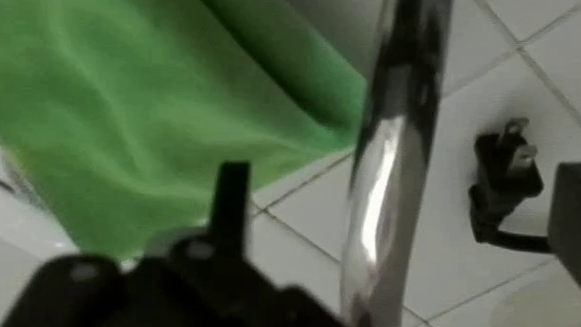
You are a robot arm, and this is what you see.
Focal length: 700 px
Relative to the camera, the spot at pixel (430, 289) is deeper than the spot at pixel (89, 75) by 114 mm.
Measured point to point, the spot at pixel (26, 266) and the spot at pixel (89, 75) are 432 mm apart.
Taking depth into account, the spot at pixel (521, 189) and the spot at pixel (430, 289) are 94 mm apart.
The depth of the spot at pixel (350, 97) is 206 mm.
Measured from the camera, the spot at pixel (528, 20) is 220 mm away.
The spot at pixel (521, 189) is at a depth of 241 mm.
